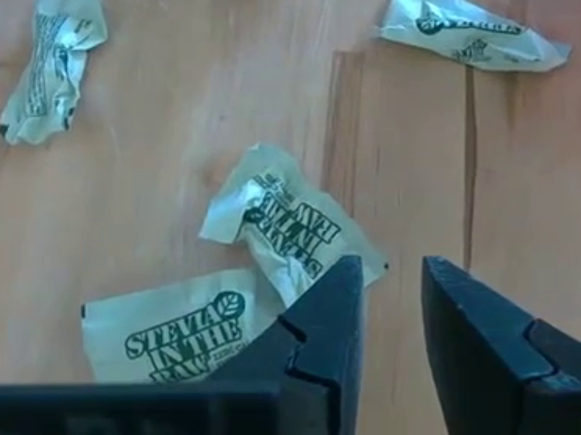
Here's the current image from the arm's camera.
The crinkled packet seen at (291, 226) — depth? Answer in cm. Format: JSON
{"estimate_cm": 14.8}
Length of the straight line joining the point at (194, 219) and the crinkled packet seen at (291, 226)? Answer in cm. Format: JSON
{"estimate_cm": 3.1}
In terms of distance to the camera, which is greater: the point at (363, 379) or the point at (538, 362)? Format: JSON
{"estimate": "point at (363, 379)"}
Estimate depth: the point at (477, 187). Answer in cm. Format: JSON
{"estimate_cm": 14.8}
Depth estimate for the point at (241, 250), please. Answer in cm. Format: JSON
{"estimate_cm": 15.3}
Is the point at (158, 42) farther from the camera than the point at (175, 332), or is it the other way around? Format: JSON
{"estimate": "point at (158, 42)"}
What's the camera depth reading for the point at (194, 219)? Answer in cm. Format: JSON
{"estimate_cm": 15.8}
